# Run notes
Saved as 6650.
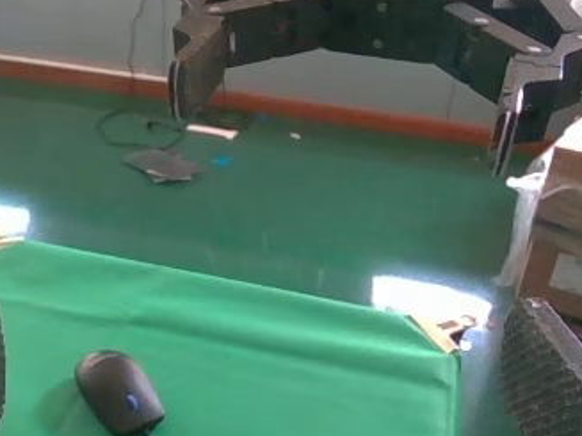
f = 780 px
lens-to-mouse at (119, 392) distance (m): 0.67
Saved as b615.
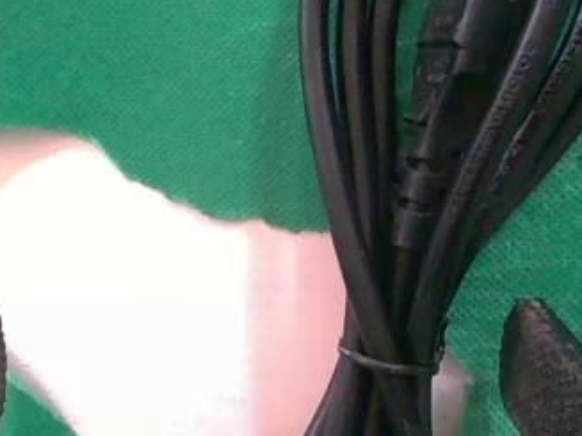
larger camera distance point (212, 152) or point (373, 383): point (212, 152)
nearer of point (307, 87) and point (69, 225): point (307, 87)
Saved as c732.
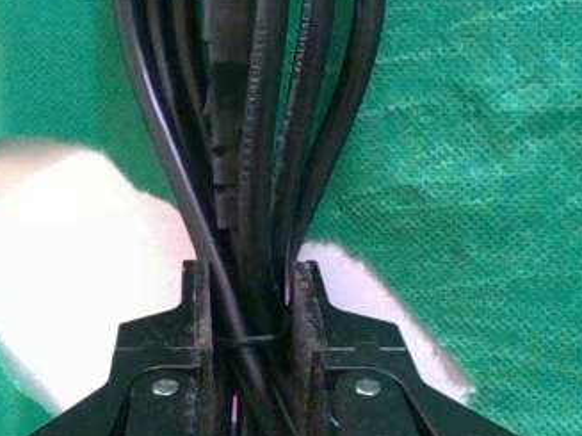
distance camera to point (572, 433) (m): 0.19
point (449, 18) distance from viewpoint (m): 0.18
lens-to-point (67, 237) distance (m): 0.21
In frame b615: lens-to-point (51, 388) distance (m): 0.21
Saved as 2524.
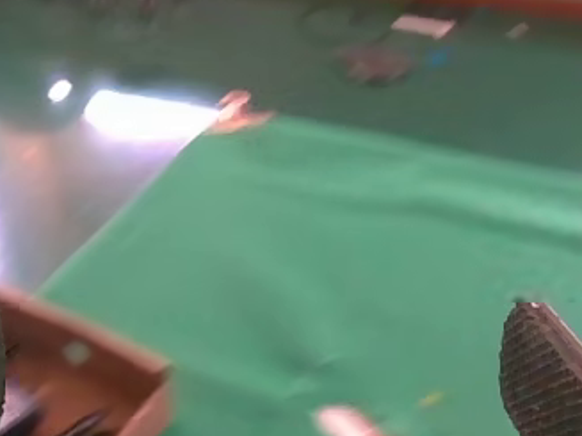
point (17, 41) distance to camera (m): 3.12
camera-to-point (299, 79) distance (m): 2.78
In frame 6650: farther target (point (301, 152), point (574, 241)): point (301, 152)
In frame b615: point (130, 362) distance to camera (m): 0.20
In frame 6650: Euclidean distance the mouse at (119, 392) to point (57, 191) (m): 2.16
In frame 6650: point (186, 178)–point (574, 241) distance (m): 1.40
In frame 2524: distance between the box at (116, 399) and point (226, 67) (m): 2.43
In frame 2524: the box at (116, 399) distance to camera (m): 0.55
